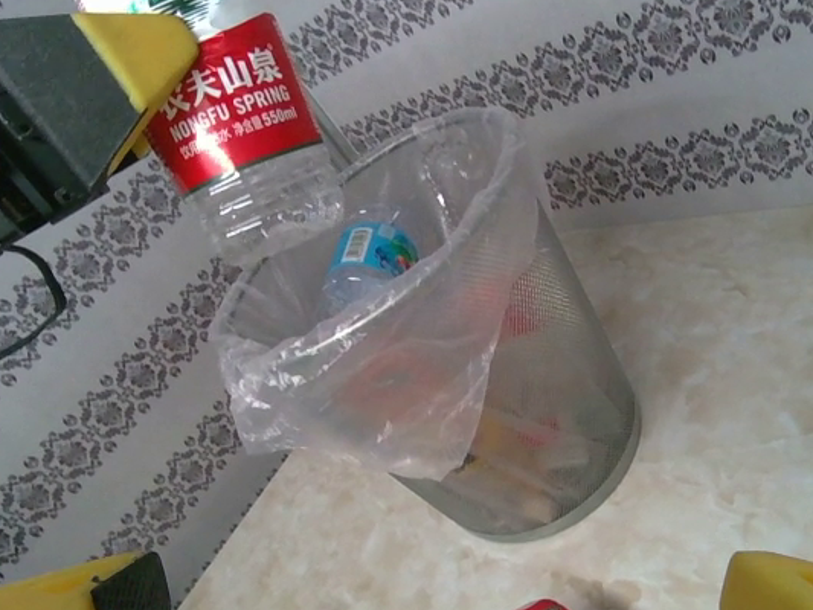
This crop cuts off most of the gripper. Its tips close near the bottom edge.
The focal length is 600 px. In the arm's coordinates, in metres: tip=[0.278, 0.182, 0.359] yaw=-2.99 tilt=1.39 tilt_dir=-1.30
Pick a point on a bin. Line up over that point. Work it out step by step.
Bin: pixel (551, 444)
Going straight down, the gripper lands: below the image
Gap right in the image ≈ -0.060 m
Gap up in the image ≈ 0.249 m
Image right, in the arm's axes = (cos(yaw), sin(yaw)) = (cos(-2.99), sin(-2.99)) = (-0.989, -0.151)
Image up, in the arm's axes = (-sin(yaw), cos(yaw)) = (0.151, -0.989)
Move = gap right × image right + gap up × image up = -0.060 × (-0.989, -0.151) + 0.249 × (0.151, -0.989) = (0.097, -0.237) m
New position = tip + move = (0.278, 0.182) + (0.097, -0.237) = (0.375, -0.055) m
Length of the move = √(0.097² + (-0.237)²) = 0.256 m
Lined up before moving (within 0.02 m)? 0.256 ≥ 0.02, so no
